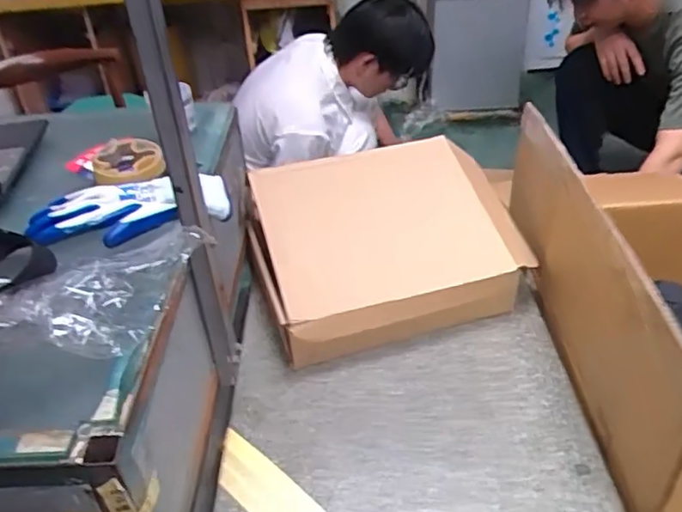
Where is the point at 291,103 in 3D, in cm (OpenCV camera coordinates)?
(-11.0, -33.8, 136.9)

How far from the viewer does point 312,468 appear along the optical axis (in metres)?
0.667

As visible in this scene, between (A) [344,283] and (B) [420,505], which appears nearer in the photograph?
(B) [420,505]

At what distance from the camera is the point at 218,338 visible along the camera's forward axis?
68.6 centimetres

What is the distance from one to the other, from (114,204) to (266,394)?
0.948 ft

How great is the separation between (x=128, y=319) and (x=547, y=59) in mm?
2286

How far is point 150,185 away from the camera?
2.176 ft

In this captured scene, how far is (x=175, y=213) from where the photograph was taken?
62.8cm

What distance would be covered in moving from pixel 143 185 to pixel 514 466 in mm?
495

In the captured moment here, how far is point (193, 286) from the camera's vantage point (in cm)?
64.2

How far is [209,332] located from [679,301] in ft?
2.077

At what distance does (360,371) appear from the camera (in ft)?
2.538

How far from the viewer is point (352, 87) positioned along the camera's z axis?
1.461 m

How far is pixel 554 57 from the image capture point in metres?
2.427

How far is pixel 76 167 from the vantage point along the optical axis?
76.3 centimetres

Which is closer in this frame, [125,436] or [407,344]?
[125,436]

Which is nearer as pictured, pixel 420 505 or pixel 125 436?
pixel 125 436

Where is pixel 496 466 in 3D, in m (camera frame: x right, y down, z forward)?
(0.164, 0.223, 0.651)

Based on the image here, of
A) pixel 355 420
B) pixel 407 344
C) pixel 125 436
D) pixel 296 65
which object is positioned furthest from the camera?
pixel 296 65

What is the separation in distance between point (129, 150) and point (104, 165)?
0.045 meters

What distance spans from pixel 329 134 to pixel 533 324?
74.6cm

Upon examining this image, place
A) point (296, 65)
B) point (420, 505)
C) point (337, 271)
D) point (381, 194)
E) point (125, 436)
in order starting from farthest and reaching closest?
point (296, 65) → point (337, 271) → point (381, 194) → point (420, 505) → point (125, 436)

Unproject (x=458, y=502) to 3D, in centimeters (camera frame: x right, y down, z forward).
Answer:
(11.8, 24.9, 62.1)
